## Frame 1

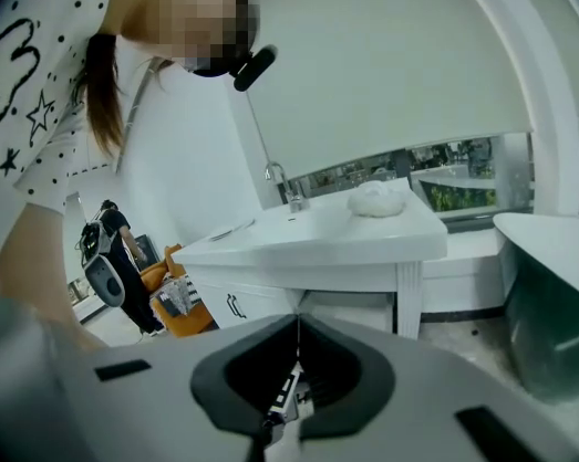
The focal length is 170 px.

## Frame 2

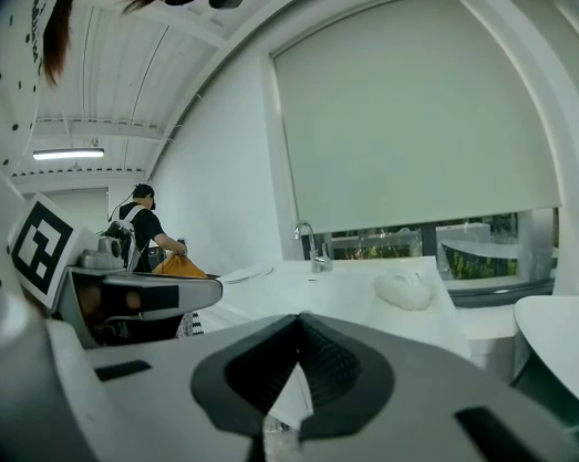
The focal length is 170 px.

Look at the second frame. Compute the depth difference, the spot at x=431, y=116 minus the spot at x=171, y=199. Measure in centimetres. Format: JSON {"value_cm": -167.5}
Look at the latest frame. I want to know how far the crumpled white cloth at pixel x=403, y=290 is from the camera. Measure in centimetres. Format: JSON {"value_cm": 36.5}
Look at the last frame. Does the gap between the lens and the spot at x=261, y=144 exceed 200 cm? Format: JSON {"value": false}
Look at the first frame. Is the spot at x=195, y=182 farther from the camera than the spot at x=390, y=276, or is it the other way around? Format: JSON {"value": "spot at x=195, y=182"}
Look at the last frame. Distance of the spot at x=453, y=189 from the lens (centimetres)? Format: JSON {"value_cm": 55.0}
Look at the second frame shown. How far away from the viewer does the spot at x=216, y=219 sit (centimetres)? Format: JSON {"value_cm": 141.2}
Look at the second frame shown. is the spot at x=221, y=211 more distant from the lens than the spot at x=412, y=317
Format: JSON {"value": true}
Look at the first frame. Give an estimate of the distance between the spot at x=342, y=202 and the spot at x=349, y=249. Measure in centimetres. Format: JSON {"value_cm": 44.3}
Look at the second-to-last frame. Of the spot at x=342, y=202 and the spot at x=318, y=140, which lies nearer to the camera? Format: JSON {"value": "spot at x=342, y=202"}
